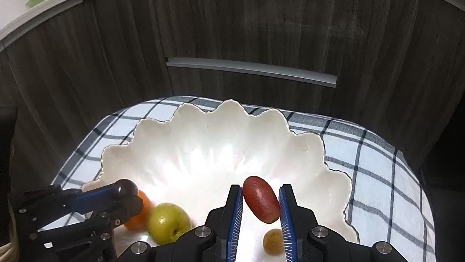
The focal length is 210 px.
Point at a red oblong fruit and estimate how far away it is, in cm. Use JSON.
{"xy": [258, 194], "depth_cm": 11.6}
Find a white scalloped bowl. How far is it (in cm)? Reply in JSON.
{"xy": [186, 161], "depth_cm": 27.7}
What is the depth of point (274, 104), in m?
0.702
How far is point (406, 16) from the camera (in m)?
0.388
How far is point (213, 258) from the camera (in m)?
0.067
